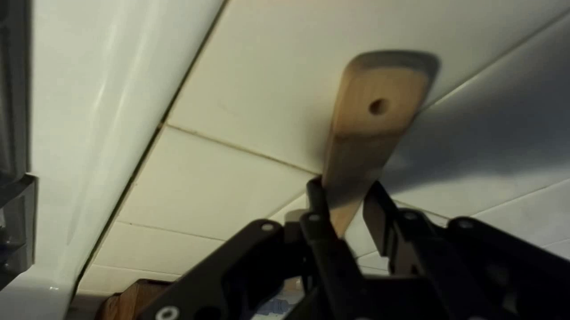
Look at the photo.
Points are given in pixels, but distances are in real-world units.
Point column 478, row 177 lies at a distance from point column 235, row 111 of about 14 cm.
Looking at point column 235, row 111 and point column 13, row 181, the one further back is point column 13, row 181.
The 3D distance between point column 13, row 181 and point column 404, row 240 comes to 19 cm.
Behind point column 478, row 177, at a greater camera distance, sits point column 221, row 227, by 5 cm.
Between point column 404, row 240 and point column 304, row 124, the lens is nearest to point column 404, row 240.
